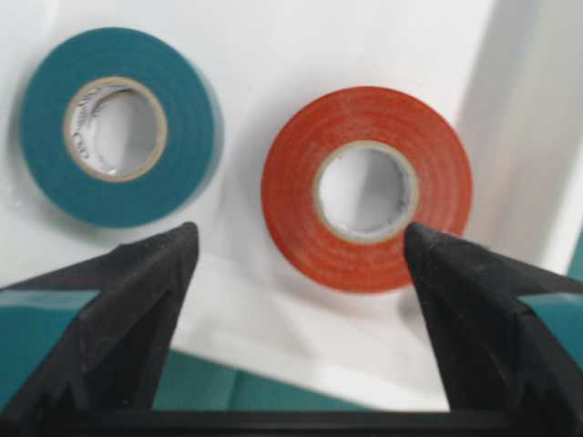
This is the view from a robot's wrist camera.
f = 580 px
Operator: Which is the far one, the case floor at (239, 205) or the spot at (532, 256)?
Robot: The case floor at (239, 205), by depth.
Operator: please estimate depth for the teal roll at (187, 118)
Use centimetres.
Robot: The camera is 20.5 centimetres from the teal roll at (187, 118).
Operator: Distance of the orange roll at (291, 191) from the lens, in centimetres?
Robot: The camera is 20.2 centimetres from the orange roll at (291, 191).
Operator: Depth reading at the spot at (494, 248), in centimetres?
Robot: 20.6 centimetres, roughly.
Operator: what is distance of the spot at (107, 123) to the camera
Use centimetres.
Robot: Around 22.3 centimetres.
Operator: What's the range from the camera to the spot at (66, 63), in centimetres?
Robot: Depth: 20.5 centimetres.
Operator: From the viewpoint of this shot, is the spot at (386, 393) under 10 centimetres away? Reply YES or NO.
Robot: NO
